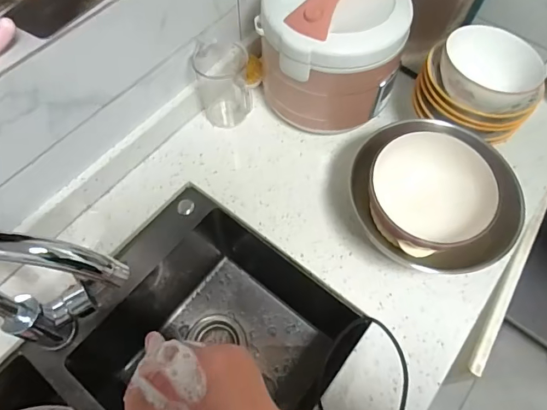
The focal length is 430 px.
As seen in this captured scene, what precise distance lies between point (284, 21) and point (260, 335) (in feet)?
1.84

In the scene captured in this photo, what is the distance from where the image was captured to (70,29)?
506 mm

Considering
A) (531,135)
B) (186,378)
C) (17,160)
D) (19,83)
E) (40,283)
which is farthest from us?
(531,135)

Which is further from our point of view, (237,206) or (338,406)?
(237,206)

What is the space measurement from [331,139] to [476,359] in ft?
1.38

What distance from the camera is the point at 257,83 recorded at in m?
0.80

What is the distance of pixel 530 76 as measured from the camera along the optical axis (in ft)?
2.12

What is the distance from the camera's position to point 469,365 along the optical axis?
25.77 inches

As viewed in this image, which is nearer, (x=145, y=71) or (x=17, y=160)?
(x=17, y=160)

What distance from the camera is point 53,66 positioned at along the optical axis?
20.17 inches

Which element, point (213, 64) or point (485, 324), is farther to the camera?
point (213, 64)

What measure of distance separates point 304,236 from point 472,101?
322 millimetres

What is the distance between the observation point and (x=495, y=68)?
68.0 centimetres

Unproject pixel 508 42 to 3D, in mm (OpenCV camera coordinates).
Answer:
(365, -252, 647)

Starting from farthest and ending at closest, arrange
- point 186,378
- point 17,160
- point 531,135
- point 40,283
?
point 531,135
point 40,283
point 17,160
point 186,378

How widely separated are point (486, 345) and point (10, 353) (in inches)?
27.03

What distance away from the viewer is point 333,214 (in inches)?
27.66

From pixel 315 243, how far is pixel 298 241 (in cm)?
2.8

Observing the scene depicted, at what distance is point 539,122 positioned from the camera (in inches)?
30.25

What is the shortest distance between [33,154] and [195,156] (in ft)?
0.84

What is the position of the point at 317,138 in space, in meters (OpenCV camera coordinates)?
(0.080, -0.121, 0.774)

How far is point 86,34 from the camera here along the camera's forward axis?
0.53 metres

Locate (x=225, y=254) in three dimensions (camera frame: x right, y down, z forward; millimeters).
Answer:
(-97, 99, 870)
